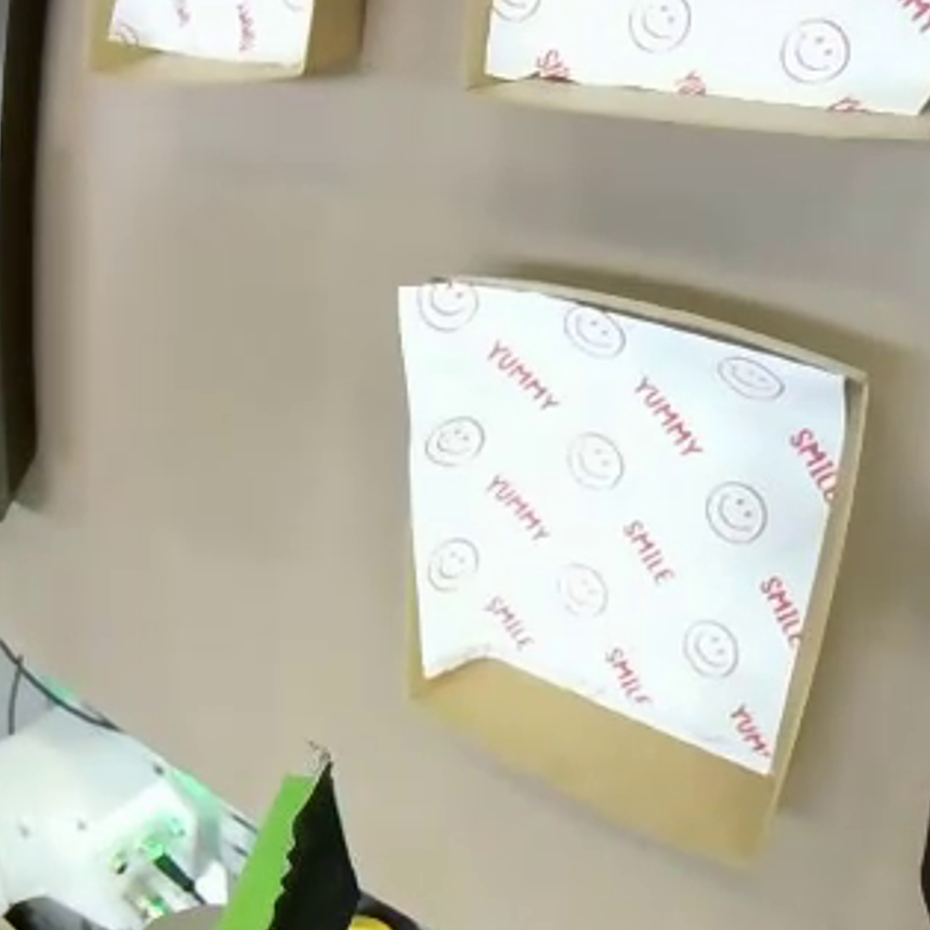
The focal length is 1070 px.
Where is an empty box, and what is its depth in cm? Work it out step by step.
Position in the image: (627, 547)
Edges: (407, 518), (828, 613)
Apparent size = sqrt((828 - 407)^2 + (613 - 518)^2) = 432 px
Physical size: about 12.8 cm
Depth = focal length * physical size / apparent size = 1070 * 12.8 / 432 = 31.7 cm
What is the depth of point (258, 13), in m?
0.346
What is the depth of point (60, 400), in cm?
47.0
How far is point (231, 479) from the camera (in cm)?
41.2
